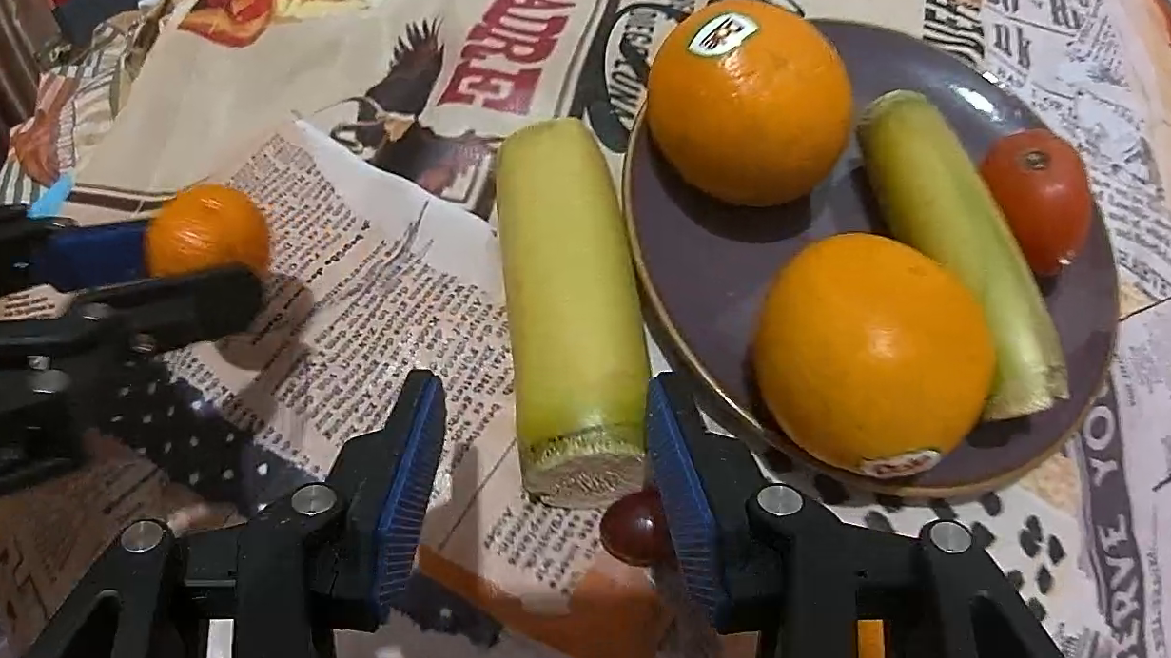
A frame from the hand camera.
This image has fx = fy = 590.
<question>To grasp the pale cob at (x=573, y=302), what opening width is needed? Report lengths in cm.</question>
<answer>3.4 centimetres.</answer>
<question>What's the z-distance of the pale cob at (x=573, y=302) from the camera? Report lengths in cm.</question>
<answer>14.6 centimetres.</answer>
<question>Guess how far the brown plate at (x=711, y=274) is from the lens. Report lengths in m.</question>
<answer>0.171 metres.</answer>
